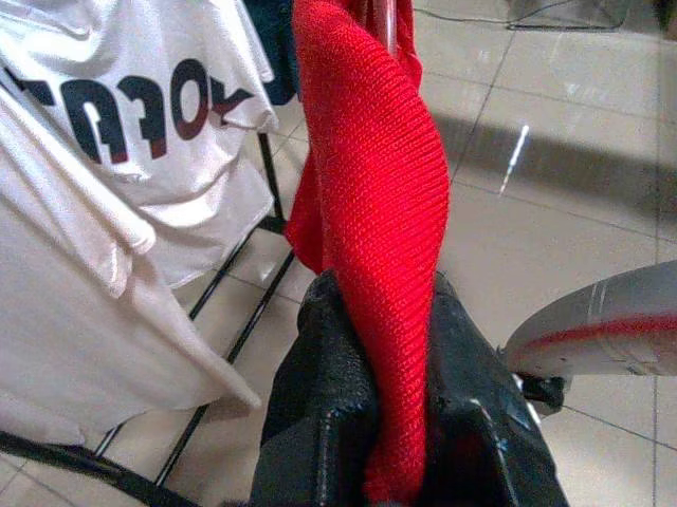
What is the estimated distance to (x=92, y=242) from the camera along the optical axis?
40.4 centimetres

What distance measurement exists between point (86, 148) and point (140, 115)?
0.08 m

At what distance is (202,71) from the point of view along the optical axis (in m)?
0.54

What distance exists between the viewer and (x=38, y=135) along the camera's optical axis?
0.32 metres

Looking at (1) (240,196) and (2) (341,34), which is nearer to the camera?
(2) (341,34)

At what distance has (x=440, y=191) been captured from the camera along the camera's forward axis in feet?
0.21

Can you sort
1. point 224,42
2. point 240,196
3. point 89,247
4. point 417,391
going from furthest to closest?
1. point 240,196
2. point 224,42
3. point 89,247
4. point 417,391

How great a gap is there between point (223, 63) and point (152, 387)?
1.607ft

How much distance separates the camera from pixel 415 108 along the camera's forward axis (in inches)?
2.47

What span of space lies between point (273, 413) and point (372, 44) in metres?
0.06

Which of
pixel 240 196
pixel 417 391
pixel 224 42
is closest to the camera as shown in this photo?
pixel 417 391

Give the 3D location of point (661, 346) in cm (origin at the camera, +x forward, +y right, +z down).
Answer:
(34.8, 26.1, 7.7)

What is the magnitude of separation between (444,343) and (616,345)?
1.350ft

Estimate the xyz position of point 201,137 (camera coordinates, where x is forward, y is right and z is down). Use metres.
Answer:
(0.592, -0.192, -0.159)

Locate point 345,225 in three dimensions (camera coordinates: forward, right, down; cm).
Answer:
(6.2, 0.1, -0.4)

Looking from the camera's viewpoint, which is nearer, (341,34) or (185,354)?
(341,34)

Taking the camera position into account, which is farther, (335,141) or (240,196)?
(240,196)

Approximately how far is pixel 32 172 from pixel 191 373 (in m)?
0.42

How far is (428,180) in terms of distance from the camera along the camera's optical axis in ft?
0.20

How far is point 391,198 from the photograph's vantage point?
0.199 feet

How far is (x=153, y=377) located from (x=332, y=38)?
2.260ft

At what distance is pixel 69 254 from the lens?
0.43 metres

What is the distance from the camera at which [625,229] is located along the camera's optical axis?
1.10m
